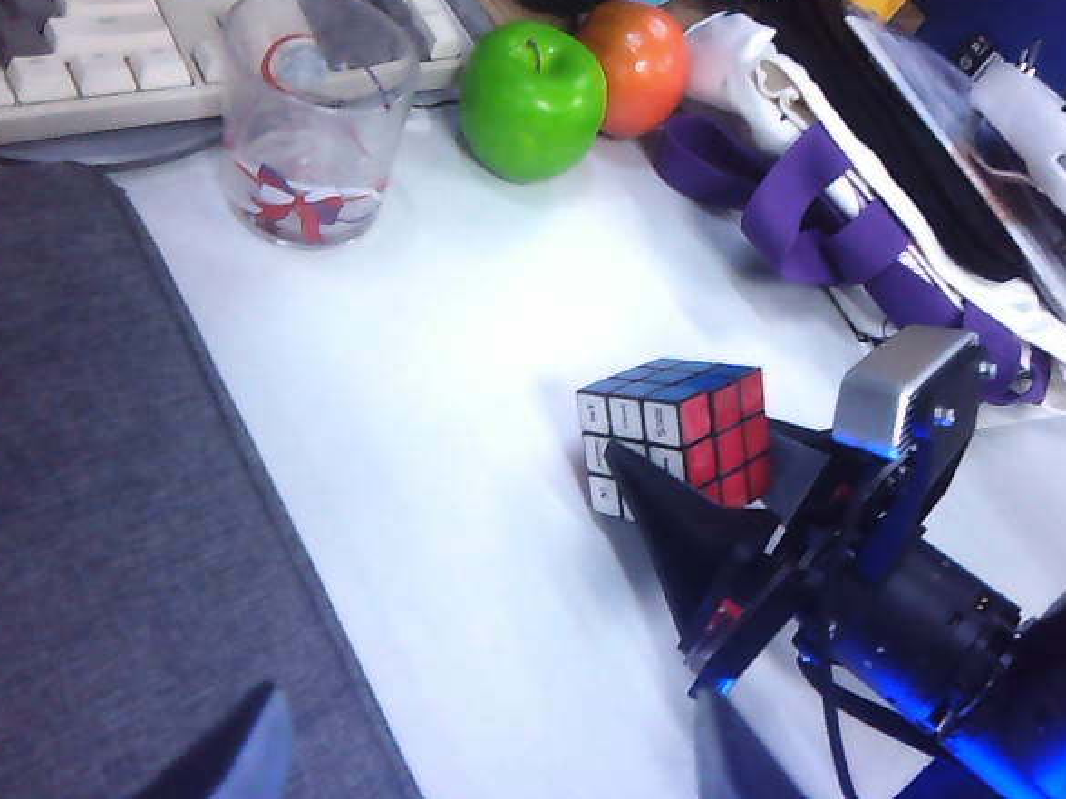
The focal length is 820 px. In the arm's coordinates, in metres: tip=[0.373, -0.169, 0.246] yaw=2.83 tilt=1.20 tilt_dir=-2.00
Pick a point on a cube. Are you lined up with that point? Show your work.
Cube: at (678, 439)
Spot straight below the gripper: below the image
Gap right in the image ≈ 0.099 m
Gap up in the image ≈ 0.150 m
Image right, in the arm's axes = (cos(yaw), sin(yaw)) = (cos(2.83), sin(2.83)) = (-0.952, 0.307)
Image up, in the arm's axes = (-sin(yaw), cos(yaw)) = (-0.307, -0.952)
Move = gap right × image right + gap up × image up = 0.099 × (-0.952, 0.307) + 0.150 × (-0.307, -0.952) = (-0.140, -0.112) m
Target = tip + move = (0.373, -0.169) + (-0.140, -0.112) = (0.233, -0.281) m
Distance to move = √((-0.140)² + (-0.112)²) = 0.179 m
Lined up (within 0.02 m)? 0.179 ≥ 0.02, so no
